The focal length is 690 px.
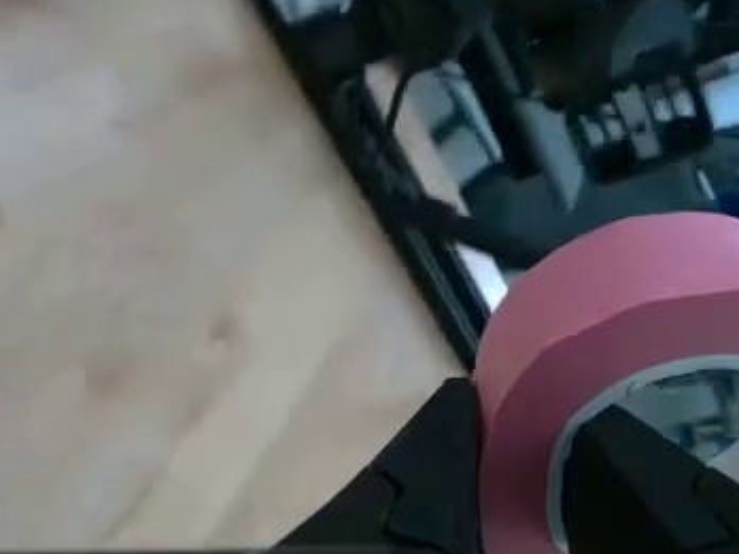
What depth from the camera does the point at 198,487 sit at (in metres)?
0.38

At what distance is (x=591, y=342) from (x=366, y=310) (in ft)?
1.55

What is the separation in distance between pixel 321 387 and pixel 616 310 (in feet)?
1.35

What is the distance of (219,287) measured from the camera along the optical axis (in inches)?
16.92

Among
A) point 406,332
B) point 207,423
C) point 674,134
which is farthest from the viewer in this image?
point 406,332

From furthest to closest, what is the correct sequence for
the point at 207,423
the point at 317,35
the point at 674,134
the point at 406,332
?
1. the point at 406,332
2. the point at 317,35
3. the point at 207,423
4. the point at 674,134

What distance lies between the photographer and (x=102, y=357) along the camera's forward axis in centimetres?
35.3

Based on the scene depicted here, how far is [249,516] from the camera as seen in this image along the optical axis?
39.8 cm

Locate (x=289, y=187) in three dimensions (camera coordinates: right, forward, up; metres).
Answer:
(-0.057, 0.516, 0.065)

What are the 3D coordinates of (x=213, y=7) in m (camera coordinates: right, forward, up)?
(-0.108, 0.500, 0.190)

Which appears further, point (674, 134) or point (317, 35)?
point (317, 35)

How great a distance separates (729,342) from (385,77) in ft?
1.91

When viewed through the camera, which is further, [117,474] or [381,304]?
[381,304]

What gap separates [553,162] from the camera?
870mm

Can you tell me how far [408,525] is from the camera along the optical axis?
6.2 centimetres

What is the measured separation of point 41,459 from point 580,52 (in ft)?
0.95

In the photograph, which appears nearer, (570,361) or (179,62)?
(570,361)

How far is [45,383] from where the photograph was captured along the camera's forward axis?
32.7 centimetres

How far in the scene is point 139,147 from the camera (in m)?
0.41

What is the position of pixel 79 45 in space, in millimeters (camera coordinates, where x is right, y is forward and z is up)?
(-157, 396, 127)

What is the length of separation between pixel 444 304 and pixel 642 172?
1.137ft

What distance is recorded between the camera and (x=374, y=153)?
1.915 ft

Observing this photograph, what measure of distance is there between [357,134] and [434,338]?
19.4 cm
